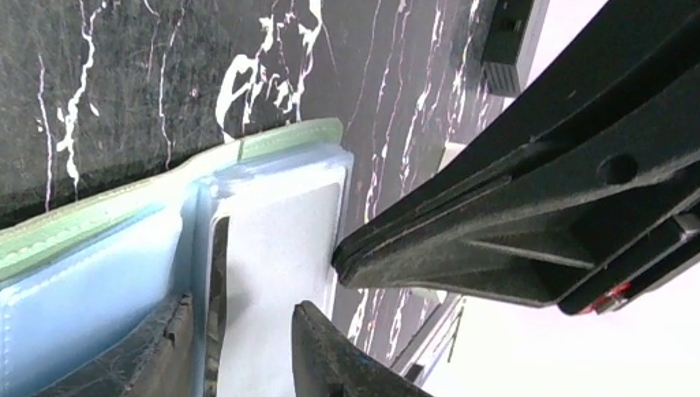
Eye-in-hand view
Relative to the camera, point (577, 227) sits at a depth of 20.5 cm.
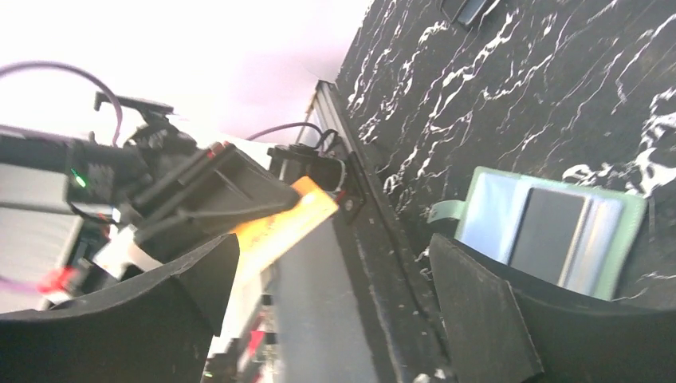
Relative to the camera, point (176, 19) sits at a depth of 68.0 cm.
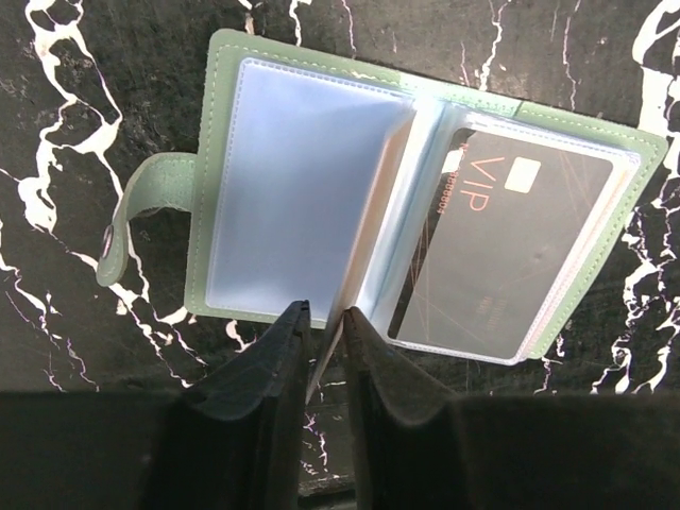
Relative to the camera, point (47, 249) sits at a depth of 16.6 cm.
